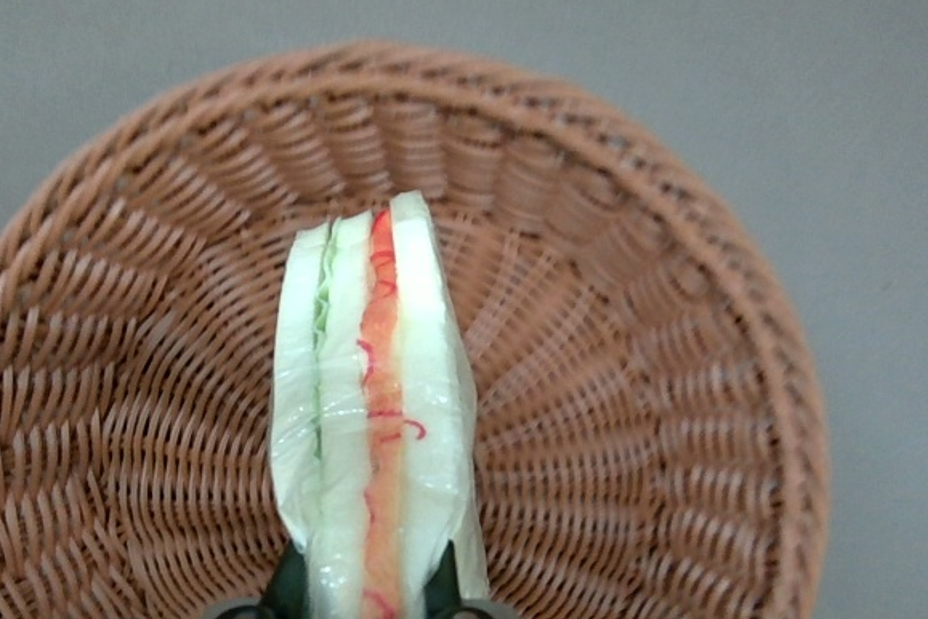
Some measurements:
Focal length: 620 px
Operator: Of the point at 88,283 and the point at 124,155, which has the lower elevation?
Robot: The point at 88,283.
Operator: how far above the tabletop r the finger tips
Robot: Roughly 3.7 in.
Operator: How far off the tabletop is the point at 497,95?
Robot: Roughly 2.3 in.
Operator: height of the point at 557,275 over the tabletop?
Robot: Roughly 0.6 in.
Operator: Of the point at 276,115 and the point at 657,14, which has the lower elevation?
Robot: The point at 657,14.
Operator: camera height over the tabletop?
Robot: Roughly 9.8 in.
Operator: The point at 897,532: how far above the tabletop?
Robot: Roughly 0.0 in.
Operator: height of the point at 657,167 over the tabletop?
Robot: Roughly 2.3 in.
